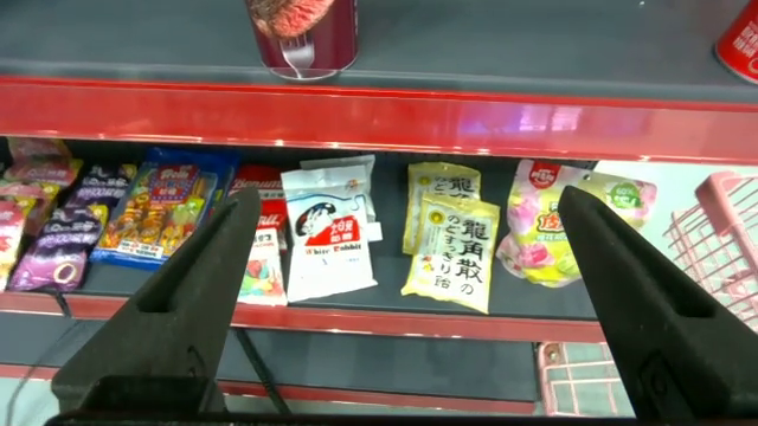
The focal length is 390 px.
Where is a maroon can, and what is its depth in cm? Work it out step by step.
Position in the image: (306, 28)
Edge pixels: (257, 40), (355, 40)
Size in pixels = 355 − 257 = 98 px
Physical size ≈ 6.0 cm
Distance from the camera = focal length × physical size ÷ size in pixels = 390 × 6.0 ÷ 98 = 23.9 cm
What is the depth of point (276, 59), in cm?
23.8
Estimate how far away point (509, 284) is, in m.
0.623
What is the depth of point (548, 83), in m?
0.247
